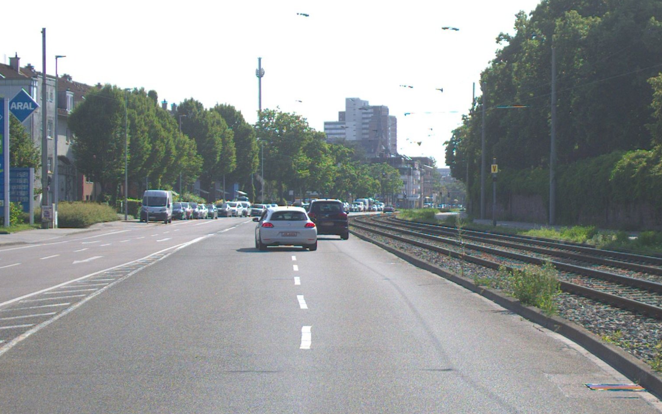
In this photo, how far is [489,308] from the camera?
2094 cm

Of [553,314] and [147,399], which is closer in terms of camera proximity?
[147,399]

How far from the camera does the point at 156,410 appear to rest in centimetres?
1087

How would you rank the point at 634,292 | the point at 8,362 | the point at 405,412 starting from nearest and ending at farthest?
the point at 405,412
the point at 8,362
the point at 634,292

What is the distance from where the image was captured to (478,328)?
59.2 ft

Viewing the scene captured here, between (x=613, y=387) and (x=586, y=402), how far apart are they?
3.93ft

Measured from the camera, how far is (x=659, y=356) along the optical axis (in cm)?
1427

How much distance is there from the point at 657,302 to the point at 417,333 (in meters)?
7.05

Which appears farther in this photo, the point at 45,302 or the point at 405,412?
the point at 45,302

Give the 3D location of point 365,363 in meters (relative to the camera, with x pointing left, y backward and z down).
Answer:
(-0.33, -14.29, 1.47)

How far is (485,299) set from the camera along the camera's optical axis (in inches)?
909

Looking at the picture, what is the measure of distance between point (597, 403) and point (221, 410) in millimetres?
2861

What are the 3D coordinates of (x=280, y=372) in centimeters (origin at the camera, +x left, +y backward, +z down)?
(45, -1339, 146)

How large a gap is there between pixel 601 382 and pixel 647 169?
2103 inches

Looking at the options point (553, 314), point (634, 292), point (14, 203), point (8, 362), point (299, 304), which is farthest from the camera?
point (14, 203)

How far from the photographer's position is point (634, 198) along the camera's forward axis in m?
68.4

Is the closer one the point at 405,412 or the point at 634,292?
the point at 405,412

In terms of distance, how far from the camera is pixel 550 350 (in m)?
15.4

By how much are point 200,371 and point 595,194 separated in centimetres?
6569

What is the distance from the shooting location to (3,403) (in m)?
11.3

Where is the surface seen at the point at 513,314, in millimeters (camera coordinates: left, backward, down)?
(-2459, -20240, 1435)

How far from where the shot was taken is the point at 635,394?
39.4ft

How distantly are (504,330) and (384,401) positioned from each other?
6623 millimetres
